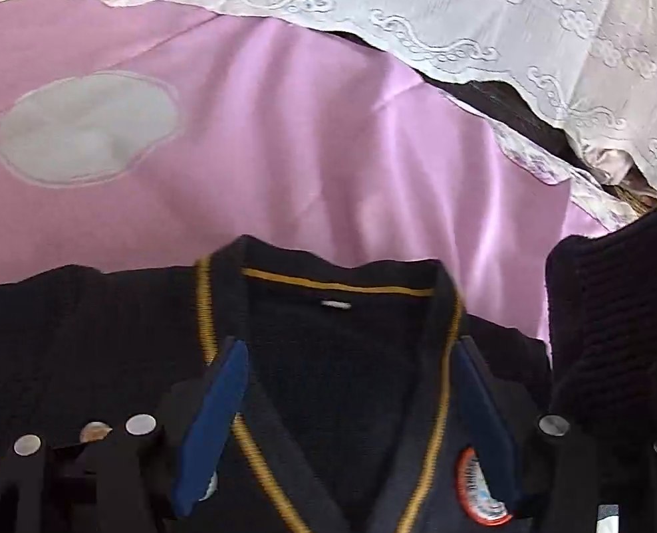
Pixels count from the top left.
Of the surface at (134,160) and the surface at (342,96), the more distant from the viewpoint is the surface at (342,96).
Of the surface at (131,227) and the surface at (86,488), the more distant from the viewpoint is the surface at (131,227).
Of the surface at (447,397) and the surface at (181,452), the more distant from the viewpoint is the surface at (447,397).
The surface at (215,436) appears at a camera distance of 8.9 cm.
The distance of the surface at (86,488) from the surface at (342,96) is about 37.5 cm.
